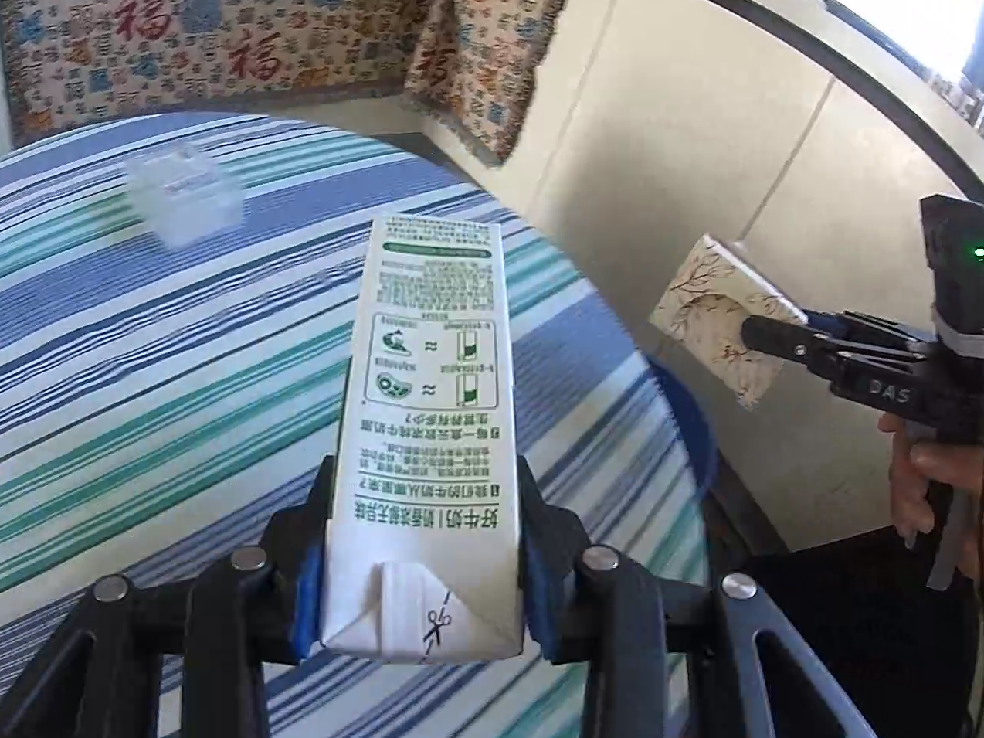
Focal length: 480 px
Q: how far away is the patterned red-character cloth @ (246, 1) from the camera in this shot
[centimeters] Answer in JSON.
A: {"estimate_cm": 72.6}
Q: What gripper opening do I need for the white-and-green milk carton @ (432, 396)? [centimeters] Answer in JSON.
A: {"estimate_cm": 3.8}
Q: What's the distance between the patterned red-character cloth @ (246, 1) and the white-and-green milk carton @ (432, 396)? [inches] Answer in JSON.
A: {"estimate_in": 39.0}
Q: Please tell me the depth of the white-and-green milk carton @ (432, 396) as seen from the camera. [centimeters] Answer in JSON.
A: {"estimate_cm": 10.5}
